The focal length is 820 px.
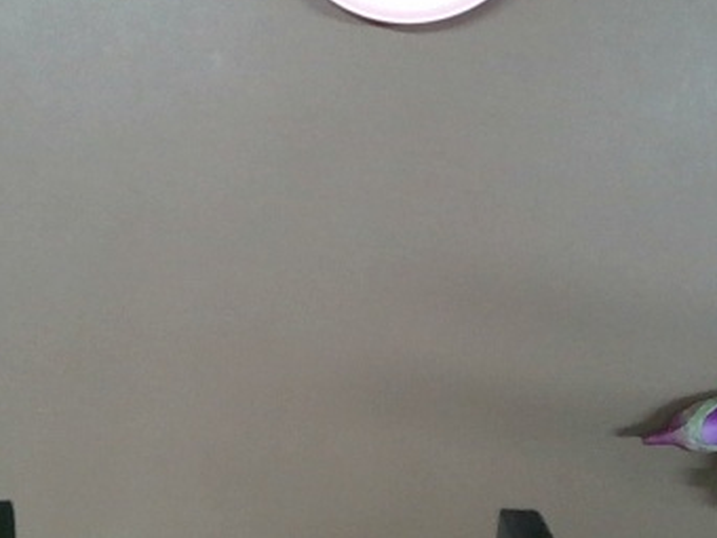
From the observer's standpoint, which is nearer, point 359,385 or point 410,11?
point 410,11

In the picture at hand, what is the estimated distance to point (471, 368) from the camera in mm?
653

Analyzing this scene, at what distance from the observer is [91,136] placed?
0.606 m

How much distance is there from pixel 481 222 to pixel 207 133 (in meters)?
0.219

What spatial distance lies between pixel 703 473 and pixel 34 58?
617 mm

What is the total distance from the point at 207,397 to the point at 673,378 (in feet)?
1.211

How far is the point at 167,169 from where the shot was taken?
61.3 centimetres

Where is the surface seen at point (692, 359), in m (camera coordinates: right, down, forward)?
(0.262, 0.071, 0.660)

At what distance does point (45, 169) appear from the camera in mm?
609

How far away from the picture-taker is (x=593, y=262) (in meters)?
0.641

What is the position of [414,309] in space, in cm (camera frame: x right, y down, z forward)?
(4.3, 3.1, 64.2)

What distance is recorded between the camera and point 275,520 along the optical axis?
0.670 metres

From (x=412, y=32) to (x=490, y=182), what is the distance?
126mm

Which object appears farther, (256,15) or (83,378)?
(83,378)

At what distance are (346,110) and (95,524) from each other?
0.392m

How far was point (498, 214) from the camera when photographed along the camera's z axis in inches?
24.82

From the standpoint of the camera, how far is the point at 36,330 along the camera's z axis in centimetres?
63.2

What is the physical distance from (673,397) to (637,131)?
21.3cm

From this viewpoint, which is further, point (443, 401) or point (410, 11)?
point (443, 401)

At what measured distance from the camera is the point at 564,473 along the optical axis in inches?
26.48

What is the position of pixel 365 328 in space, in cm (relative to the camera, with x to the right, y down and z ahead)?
(0.5, 4.6, 64.3)
